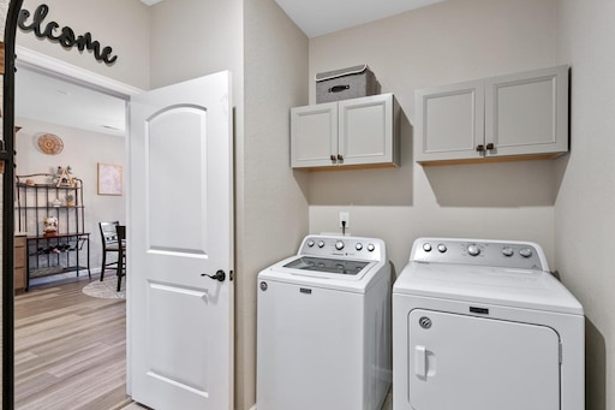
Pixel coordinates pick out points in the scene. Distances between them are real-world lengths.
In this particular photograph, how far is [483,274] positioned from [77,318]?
4.11 m

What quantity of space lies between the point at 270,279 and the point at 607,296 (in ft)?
5.02

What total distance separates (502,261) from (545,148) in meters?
0.67

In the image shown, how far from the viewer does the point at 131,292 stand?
2.16 meters

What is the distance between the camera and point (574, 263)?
5.04ft

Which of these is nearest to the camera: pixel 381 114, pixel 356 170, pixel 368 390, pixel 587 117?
pixel 587 117

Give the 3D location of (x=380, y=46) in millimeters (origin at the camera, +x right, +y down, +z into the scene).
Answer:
(546, -1185, 2409)

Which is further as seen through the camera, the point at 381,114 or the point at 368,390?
the point at 381,114

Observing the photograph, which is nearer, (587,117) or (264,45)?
(587,117)

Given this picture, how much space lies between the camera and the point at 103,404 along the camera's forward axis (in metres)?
2.15

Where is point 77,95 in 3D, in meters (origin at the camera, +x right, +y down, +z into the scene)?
(-2.90, -1.38, 4.16)

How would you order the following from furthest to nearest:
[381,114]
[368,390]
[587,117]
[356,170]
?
[356,170], [381,114], [368,390], [587,117]

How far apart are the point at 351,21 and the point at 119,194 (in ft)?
19.0

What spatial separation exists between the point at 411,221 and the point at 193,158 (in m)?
1.51

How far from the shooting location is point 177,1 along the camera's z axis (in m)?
2.18

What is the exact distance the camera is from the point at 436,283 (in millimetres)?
1531

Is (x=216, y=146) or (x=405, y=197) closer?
(x=216, y=146)

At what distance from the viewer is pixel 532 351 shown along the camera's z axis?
4.17ft

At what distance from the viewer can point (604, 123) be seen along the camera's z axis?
122cm

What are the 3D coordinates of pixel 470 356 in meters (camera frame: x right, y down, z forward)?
(0.70, 0.65, 1.36)

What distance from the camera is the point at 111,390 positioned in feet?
7.59

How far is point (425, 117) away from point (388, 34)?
33.7 inches

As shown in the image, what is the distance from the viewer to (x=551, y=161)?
1932mm
